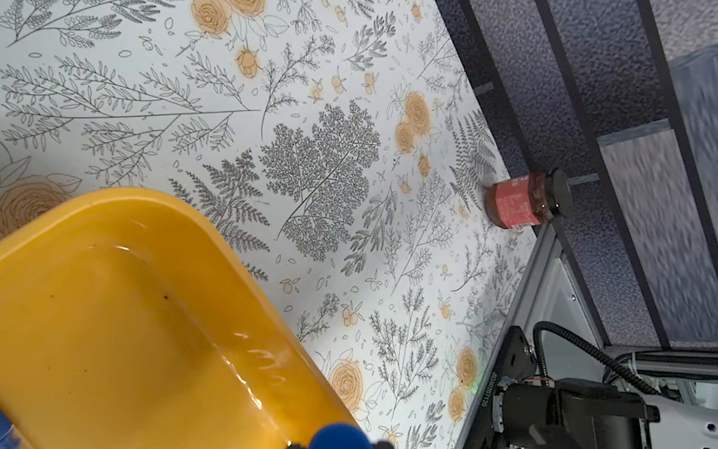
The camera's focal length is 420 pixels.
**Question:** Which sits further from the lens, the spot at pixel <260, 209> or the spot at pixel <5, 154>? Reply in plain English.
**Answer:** Comparing the spot at pixel <5, 154> with the spot at pixel <260, 209>, the object at greater depth is the spot at pixel <260, 209>.

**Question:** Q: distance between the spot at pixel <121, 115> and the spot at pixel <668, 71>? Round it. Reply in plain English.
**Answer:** distance from the spot at pixel <121, 115> to the spot at pixel <668, 71> is roughly 57 cm

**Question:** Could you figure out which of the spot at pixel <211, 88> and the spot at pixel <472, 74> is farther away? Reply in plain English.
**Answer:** Depth comparison of the spot at pixel <211, 88> and the spot at pixel <472, 74>: the farther is the spot at pixel <472, 74>.

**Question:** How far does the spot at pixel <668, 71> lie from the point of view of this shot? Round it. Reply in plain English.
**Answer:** The camera sees the spot at pixel <668, 71> at a depth of 50 cm.

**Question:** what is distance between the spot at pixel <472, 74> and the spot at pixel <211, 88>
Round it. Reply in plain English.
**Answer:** The spot at pixel <472, 74> and the spot at pixel <211, 88> are 44 cm apart.

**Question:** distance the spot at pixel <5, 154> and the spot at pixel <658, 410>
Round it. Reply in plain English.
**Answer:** As the crow flies, the spot at pixel <5, 154> to the spot at pixel <658, 410> is 52 cm.

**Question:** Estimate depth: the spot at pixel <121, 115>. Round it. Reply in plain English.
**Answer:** The estimated depth of the spot at pixel <121, 115> from the camera is 24 cm.

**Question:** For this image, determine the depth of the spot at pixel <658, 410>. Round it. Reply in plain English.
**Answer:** The camera sees the spot at pixel <658, 410> at a depth of 39 cm.

